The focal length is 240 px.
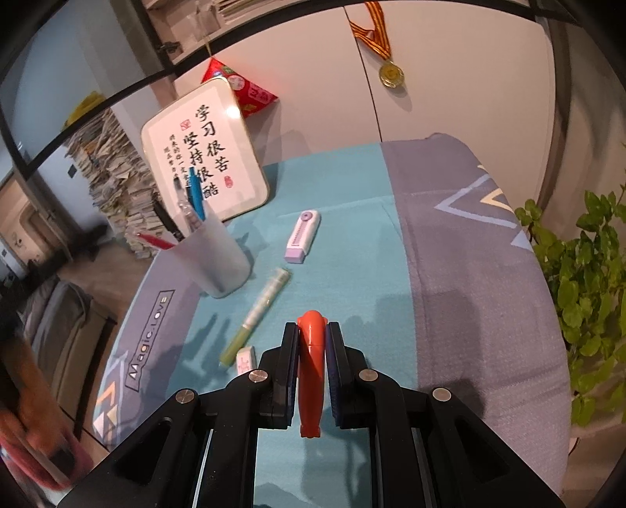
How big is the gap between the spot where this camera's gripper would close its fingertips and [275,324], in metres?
0.11

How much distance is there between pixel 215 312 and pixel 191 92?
1.157 ft

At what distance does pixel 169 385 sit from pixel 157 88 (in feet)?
2.40

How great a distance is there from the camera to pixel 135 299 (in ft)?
1.12

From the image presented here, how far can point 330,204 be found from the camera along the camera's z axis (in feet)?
1.05

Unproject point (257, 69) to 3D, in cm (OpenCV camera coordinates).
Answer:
(-13.2, -48.5, 43.4)

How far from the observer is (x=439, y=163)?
12.09 inches

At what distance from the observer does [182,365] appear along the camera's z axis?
22.8cm

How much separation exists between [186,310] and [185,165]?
0.780 feet

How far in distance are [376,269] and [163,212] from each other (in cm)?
24.0

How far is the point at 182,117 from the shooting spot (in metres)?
0.30

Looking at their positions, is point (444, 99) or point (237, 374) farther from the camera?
point (444, 99)

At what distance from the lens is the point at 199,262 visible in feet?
0.75

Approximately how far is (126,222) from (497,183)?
1.83m

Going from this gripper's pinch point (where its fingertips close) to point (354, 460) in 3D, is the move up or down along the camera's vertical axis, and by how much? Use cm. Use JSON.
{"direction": "down", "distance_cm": 10.4}

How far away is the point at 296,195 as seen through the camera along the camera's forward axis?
0.36 m

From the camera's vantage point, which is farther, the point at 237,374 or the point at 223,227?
the point at 223,227

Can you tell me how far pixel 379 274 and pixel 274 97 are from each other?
529 mm

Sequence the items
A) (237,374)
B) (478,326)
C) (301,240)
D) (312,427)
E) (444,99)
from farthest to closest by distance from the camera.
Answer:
(444,99) > (301,240) > (237,374) > (478,326) > (312,427)

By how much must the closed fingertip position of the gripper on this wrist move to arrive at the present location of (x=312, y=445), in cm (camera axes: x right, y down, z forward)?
(0.0, 9.9, 1.7)

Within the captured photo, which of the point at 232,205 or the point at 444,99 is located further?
the point at 444,99

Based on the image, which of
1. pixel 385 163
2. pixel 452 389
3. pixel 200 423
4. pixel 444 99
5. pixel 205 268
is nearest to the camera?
pixel 200 423

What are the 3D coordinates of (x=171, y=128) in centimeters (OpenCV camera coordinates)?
(-23.5, -23.4, 30.8)

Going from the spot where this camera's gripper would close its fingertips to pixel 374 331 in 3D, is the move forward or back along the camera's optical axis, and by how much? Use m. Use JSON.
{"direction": "forward", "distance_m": 0.065}

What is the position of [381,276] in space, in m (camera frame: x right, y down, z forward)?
(0.068, 0.009, 0.226)

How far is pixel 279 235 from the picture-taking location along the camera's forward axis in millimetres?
311

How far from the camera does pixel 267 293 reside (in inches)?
9.83
